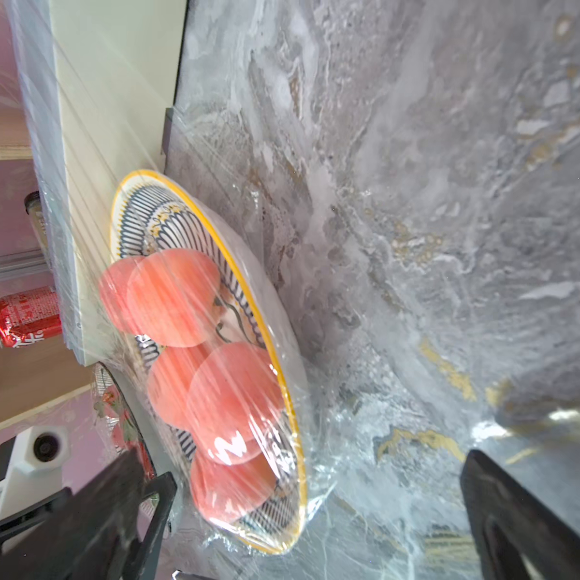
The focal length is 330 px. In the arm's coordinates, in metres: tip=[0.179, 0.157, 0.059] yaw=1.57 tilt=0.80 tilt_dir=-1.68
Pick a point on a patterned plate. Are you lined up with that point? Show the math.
Patterned plate: at (159, 218)
Where the gripper would land if lowered vertically: (393, 386)
Gap right in the picture ≈ -0.149 m
Gap up in the picture ≈ 0.043 m
Picture right, in the arm's axes = (cos(yaw), sin(yaw)) = (cos(1.57), sin(1.57)) = (0.001, 1.000)
Picture up, in the arm's axes = (-sin(yaw), cos(yaw)) = (-1.000, 0.001)
Move = gap right × picture right + gap up × picture up = -0.149 × (0.001, 1.000) + 0.043 × (-1.000, 0.001) = (-0.043, -0.149) m
Target = tip + move = (0.179, 0.157) + (-0.043, -0.149) = (0.136, 0.008) m
Length of the move = √((-0.043)² + (-0.149)²) = 0.155 m
Lined up (within 0.02 m)? 0.155 ≥ 0.02, so no
